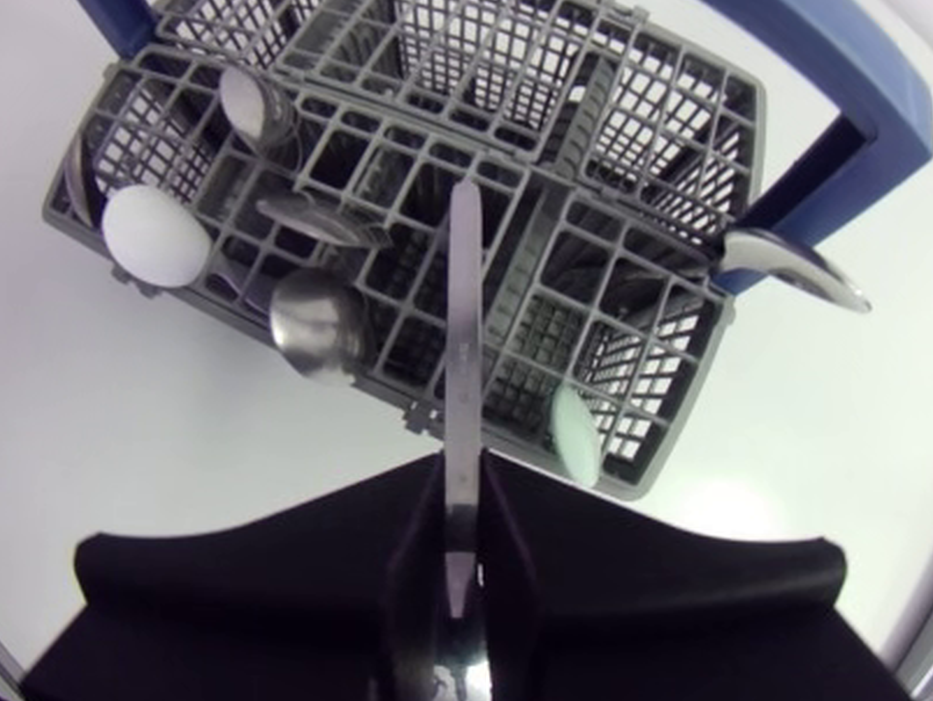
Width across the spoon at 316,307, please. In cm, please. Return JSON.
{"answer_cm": 2.3}
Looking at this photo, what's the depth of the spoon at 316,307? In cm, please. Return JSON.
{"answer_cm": 11.6}
